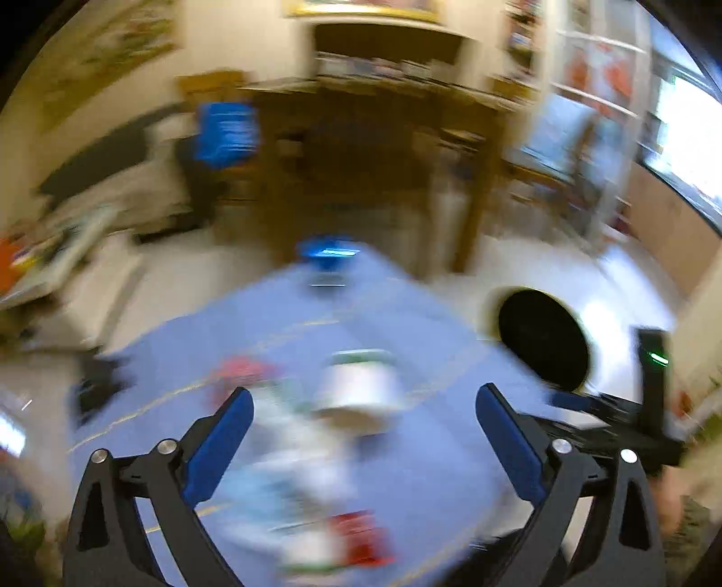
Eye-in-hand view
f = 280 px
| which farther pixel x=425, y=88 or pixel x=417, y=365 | Pixel x=425, y=88 |
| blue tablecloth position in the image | x=406, y=473 |
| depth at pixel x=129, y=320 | 0.94 m |
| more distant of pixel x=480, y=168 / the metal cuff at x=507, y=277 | Not in the image |
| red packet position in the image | x=361, y=536 |
